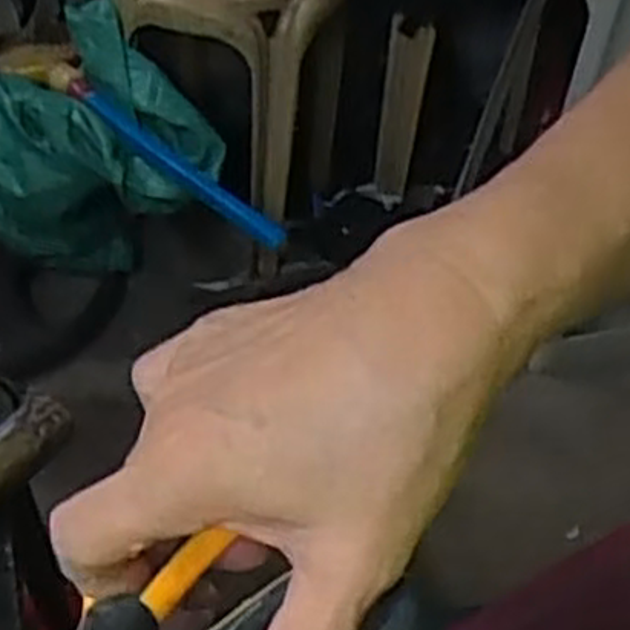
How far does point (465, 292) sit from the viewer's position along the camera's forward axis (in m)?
0.275

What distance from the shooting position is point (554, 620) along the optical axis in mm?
565

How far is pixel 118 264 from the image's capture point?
5.415 ft

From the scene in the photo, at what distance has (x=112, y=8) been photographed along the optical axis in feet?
5.269

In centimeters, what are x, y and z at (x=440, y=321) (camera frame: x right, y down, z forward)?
(3.1, 0.2, 27.2)

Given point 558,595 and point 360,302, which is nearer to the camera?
point 360,302

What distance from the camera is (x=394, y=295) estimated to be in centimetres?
28.0

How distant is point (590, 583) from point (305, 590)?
1.132 ft

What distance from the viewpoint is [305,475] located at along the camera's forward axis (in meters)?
0.265

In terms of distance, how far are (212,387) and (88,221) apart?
1.323m

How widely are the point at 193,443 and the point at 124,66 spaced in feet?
4.362

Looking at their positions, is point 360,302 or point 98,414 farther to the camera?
point 98,414

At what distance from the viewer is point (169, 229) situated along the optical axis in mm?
1642

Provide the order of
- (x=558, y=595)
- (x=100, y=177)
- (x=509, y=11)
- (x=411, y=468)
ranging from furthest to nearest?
1. (x=509, y=11)
2. (x=100, y=177)
3. (x=558, y=595)
4. (x=411, y=468)

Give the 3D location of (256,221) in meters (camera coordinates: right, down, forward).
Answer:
(-0.075, -0.117, 1.379)

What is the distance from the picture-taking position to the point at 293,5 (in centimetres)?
146.8

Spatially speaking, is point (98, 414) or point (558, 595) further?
point (98, 414)

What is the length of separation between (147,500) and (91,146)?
4.167 feet

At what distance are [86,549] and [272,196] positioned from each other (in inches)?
56.07

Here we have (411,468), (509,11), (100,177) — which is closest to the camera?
(411,468)

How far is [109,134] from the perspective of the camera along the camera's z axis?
148.6 cm

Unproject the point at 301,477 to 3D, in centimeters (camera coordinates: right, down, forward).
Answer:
(-0.3, 4.0, 26.5)

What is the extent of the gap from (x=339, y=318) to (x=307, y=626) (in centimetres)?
7.9
